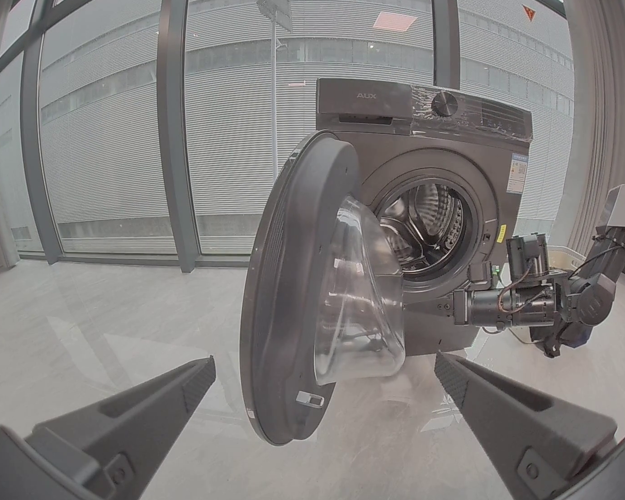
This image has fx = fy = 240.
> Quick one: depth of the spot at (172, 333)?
85.1 centimetres
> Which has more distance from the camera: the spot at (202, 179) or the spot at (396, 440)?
The spot at (202, 179)
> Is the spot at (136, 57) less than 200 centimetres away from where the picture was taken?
Yes
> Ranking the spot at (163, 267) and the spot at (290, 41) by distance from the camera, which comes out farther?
The spot at (163, 267)
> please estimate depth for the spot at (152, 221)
134.6 centimetres
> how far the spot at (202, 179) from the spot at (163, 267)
62.5 centimetres
